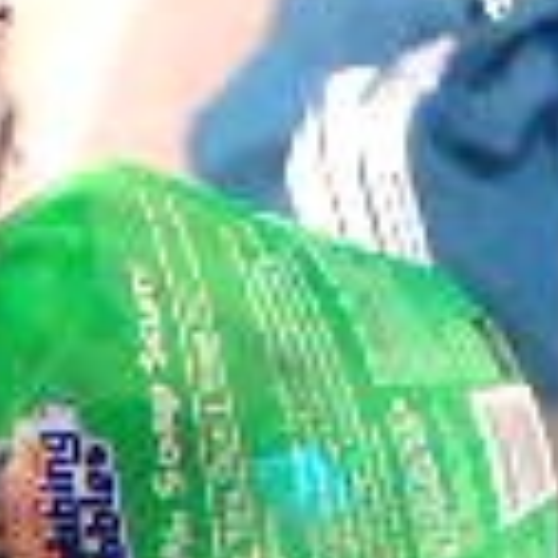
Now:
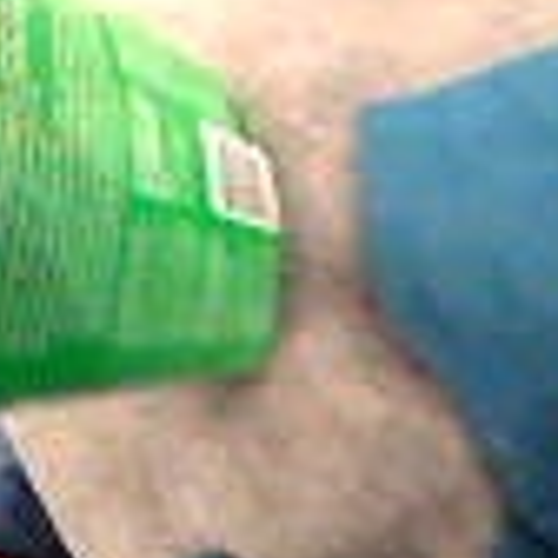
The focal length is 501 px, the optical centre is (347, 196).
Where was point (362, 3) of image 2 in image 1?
[173, 53]
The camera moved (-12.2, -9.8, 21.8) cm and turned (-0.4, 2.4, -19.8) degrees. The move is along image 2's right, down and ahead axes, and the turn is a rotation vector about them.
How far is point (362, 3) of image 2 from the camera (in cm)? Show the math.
Match in image 1: (173, 53)
Lens distortion: too large to triangulate
Depth by eye ≈ 18.8 cm
